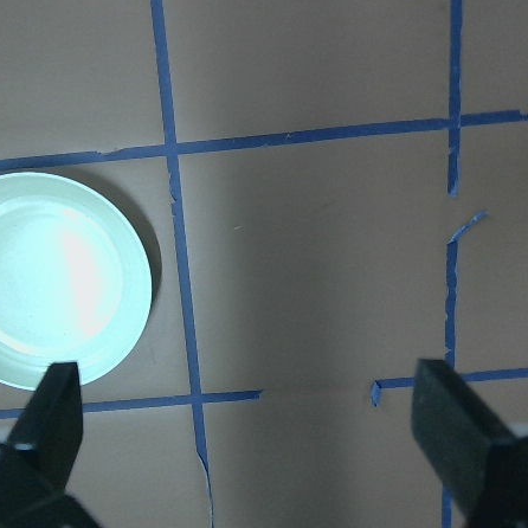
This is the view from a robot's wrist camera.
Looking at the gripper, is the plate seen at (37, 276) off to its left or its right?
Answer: Left.
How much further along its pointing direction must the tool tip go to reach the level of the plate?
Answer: Approximately 32.6 cm.
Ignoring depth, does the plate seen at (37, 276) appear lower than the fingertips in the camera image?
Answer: No.
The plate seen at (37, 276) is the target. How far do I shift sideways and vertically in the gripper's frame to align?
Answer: Left by 16.9 cm, then down by 6.1 cm.
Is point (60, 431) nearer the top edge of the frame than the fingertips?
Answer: No.
